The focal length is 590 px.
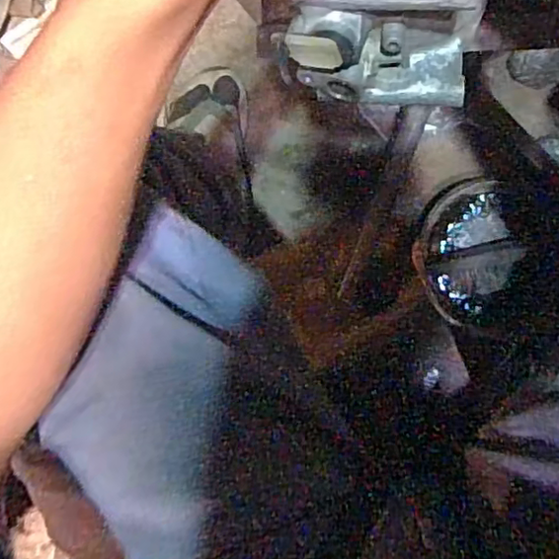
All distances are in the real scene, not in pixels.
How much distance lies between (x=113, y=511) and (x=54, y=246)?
0.181 meters

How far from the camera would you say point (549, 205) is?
0.716 metres

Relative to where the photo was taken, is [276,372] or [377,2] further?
[276,372]

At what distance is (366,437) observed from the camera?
570 millimetres

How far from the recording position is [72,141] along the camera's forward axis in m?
0.217

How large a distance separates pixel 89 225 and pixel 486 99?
2.015 ft

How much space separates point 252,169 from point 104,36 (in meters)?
0.610

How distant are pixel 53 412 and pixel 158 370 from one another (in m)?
0.052

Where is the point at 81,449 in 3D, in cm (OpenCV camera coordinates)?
(-9.6, 8.1, 34.8)

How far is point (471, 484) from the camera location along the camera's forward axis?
50.9 centimetres

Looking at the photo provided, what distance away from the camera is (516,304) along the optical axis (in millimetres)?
716

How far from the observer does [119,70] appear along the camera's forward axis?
203 mm

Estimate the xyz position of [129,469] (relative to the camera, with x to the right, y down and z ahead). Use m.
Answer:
(-0.075, 0.096, 0.364)

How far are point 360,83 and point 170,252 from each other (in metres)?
0.139

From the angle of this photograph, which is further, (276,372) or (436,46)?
(276,372)

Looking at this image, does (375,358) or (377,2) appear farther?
(375,358)

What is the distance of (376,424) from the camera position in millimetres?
581

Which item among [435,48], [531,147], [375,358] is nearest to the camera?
[435,48]

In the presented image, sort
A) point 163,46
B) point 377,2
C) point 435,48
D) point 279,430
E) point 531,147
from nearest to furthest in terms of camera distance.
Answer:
point 163,46 < point 377,2 < point 435,48 < point 279,430 < point 531,147

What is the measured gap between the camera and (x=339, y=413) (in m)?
0.592

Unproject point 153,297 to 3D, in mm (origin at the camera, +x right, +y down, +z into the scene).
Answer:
(-63, 6, 337)

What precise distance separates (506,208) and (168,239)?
0.537 m

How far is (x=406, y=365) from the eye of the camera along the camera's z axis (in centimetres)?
62.5
